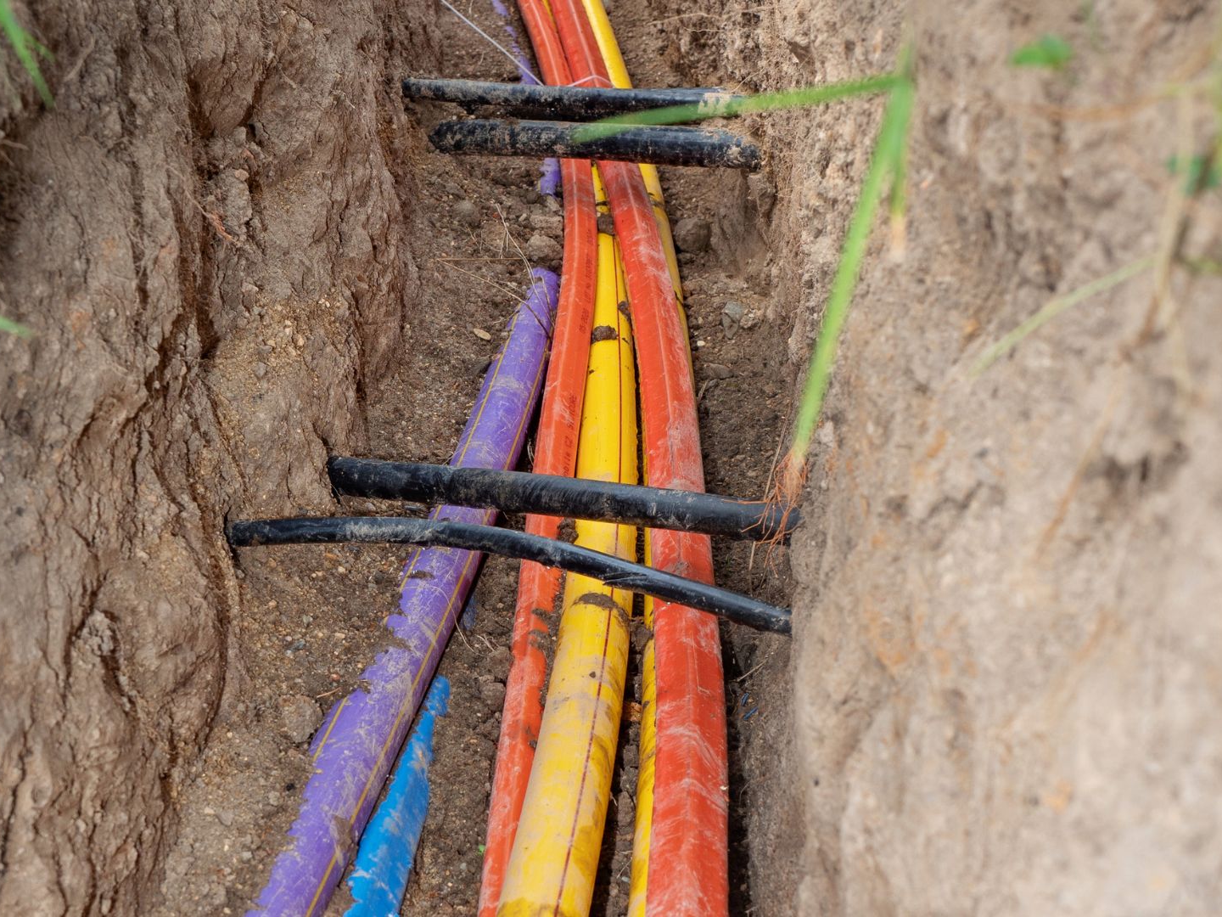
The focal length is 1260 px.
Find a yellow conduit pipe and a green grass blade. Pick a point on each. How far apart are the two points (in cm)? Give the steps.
Yellow conduit pipe: at (585, 651), depth ≈ 91.5 cm
Green grass blade: at (853, 261), depth ≈ 58.1 cm
Difference in the image plane ≈ 25.3 cm
Depth difference = 91.5 - 58.1 = 33.4 cm
Straight-line distance = √(difference in the image plane² + depth difference²) = √(25.3² + 33.4²) = 41.9 cm
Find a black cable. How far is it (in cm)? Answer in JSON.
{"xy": [517, 550], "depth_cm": 90.8}
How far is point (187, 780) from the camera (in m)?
0.87
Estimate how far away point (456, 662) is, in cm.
99.4
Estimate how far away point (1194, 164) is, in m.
0.50
